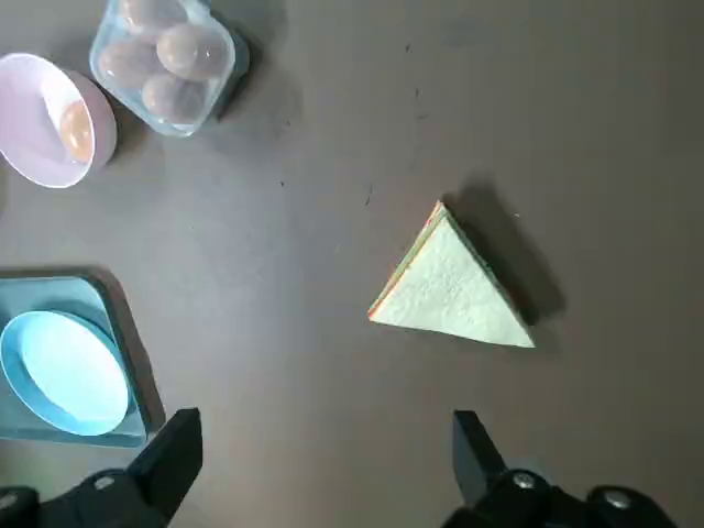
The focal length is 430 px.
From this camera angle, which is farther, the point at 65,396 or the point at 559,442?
the point at 65,396

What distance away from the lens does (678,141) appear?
1.070ft

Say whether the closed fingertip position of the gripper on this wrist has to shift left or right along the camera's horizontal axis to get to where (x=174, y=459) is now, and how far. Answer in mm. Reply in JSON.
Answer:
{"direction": "left", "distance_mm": 41}

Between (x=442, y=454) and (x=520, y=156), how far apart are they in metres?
0.335

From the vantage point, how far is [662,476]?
0.431 meters

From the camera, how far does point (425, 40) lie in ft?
1.113

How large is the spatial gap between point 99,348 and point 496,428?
1.560ft

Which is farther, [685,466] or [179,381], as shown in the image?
[179,381]

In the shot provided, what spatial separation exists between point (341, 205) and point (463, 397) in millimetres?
240

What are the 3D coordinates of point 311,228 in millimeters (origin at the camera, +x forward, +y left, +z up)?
(419, 41, 37)

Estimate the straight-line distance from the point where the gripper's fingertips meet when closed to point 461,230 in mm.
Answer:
238

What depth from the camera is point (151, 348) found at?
52.0 centimetres

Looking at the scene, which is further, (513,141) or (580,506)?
(513,141)

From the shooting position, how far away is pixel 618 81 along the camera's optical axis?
0.321 metres

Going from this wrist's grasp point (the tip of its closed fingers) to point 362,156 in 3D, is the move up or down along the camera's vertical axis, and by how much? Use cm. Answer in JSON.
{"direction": "up", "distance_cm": 15.3}

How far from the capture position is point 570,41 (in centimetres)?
31.8

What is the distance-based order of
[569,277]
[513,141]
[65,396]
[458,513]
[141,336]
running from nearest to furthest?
[458,513] < [513,141] < [569,277] < [141,336] < [65,396]

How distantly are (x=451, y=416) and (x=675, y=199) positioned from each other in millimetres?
292

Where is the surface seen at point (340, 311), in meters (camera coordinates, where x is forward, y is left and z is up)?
(0.446, 0.014, -0.048)

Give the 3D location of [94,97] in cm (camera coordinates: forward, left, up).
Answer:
(39.5, 24.2, 15.8)

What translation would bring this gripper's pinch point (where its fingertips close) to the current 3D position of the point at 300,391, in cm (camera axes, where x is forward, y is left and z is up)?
(33.9, 5.3, -9.1)

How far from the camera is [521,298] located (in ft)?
1.312

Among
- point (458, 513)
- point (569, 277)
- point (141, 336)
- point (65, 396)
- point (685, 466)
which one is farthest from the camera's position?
point (65, 396)

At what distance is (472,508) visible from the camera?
8.2 cm

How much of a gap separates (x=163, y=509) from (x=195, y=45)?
0.332 m

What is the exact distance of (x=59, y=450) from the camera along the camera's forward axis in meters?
0.628

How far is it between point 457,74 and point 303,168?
0.513ft
